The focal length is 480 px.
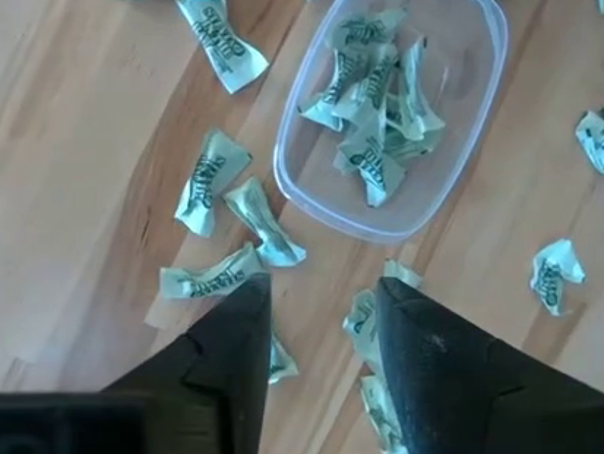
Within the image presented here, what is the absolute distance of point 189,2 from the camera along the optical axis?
0.264 meters

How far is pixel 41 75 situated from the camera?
0.259m

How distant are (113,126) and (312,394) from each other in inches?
7.85

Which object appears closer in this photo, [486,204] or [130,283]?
[130,283]

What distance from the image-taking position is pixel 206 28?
267 millimetres

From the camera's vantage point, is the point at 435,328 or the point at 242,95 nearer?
the point at 435,328

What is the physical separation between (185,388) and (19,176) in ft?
0.827

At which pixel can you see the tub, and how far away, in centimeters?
[398,98], 28.2 centimeters

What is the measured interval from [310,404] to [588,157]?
0.244 metres

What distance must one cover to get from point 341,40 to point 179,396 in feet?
0.871

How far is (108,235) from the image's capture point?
27.0 centimetres

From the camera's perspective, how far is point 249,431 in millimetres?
80

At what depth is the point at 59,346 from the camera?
0.268m

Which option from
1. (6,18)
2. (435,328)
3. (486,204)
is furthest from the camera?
(486,204)

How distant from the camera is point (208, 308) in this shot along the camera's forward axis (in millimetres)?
281

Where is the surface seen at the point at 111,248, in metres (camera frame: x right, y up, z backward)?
(-0.110, -0.012, -0.270)

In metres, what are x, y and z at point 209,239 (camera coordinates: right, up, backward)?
(-0.055, -0.007, -0.280)

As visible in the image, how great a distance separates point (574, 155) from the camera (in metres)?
0.317
